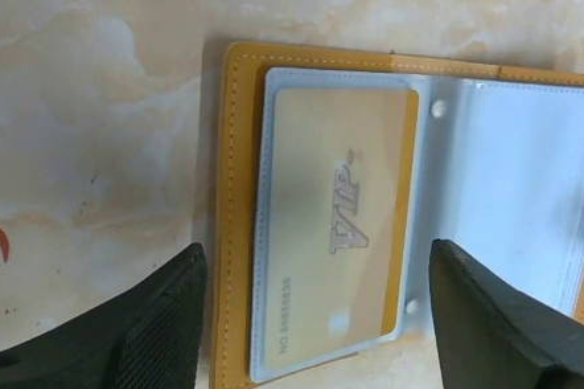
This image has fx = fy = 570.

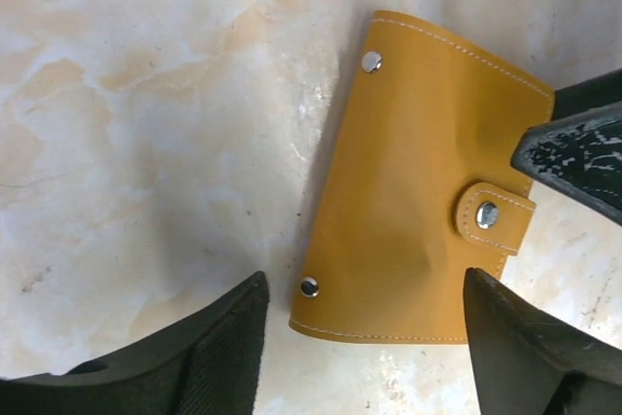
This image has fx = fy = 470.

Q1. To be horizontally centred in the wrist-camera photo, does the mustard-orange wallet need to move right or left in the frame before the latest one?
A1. Left

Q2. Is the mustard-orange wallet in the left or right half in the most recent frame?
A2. Right

